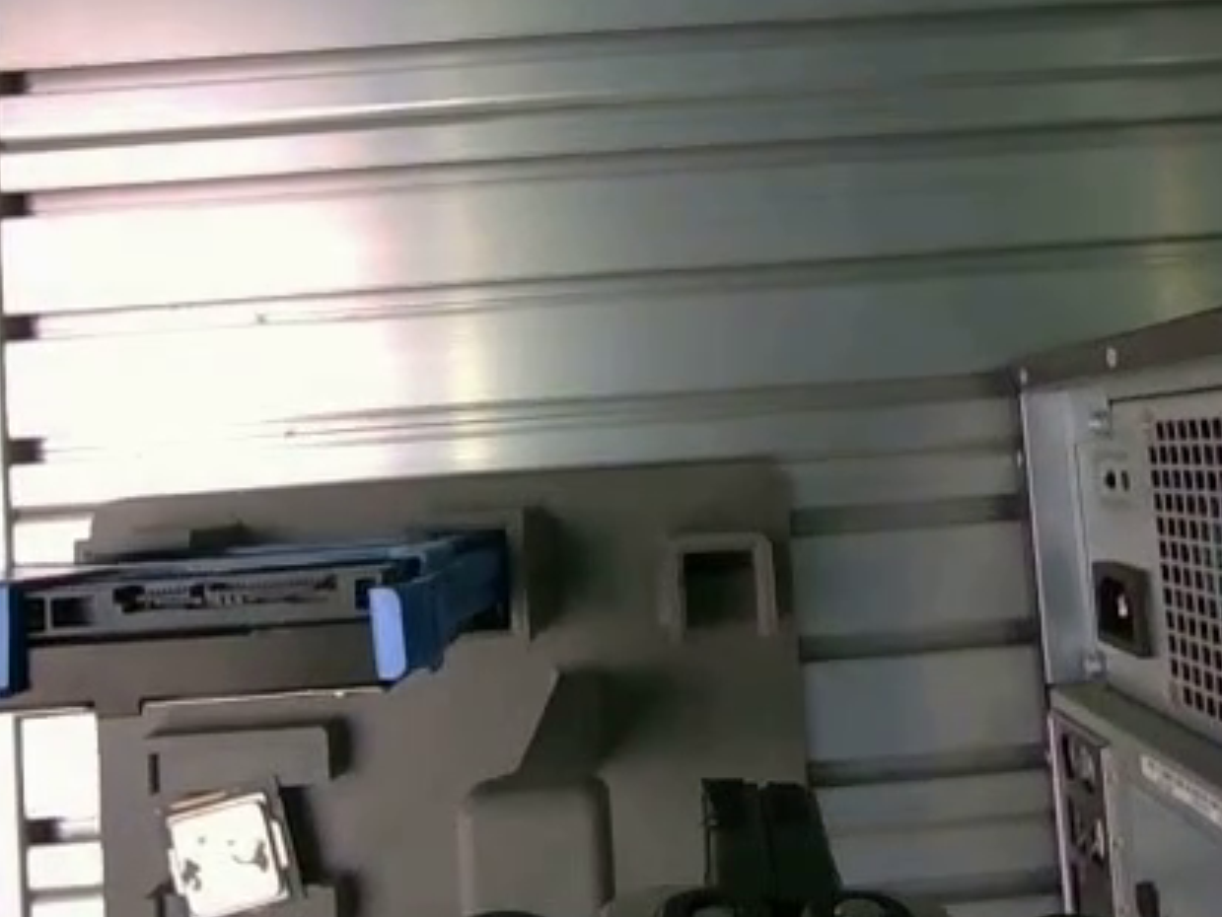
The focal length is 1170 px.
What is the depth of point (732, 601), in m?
0.36
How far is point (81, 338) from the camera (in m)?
0.37
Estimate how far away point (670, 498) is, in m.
0.37
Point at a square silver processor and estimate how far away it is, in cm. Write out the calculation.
Pixel: (229, 847)
Edges: (168, 868), (289, 838)
Apparent span = √((289 − 168)² + (868 − 838)²) = 125 px
Actual span ≈ 3.6 cm
Distance = focal length × actual span ÷ apparent span = 1170 × 3.6 ÷ 125 = 33.7 cm
